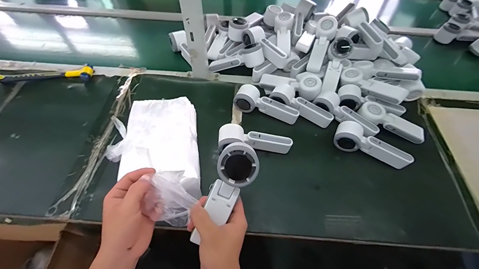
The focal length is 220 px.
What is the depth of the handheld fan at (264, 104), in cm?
57.3
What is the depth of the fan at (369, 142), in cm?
51.1
